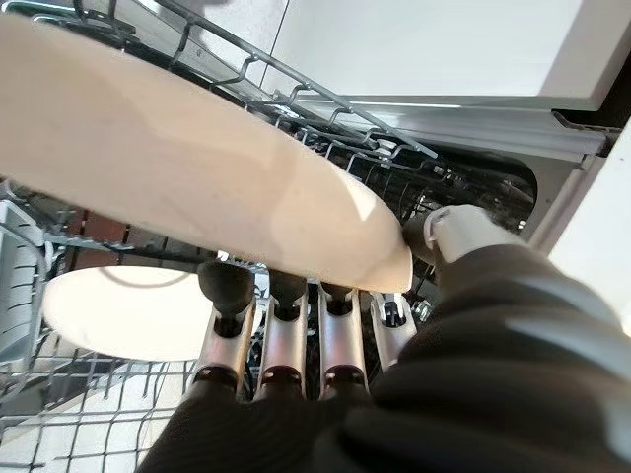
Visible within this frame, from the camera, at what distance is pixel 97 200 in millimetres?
61

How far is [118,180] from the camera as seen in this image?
61mm

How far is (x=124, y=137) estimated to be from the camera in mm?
60

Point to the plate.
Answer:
[196, 167]

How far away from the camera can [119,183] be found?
0.061 metres

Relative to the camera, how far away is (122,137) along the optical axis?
60 mm

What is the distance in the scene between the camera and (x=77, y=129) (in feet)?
0.191

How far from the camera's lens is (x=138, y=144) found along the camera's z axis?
2.41 inches

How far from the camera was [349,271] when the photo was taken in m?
0.089
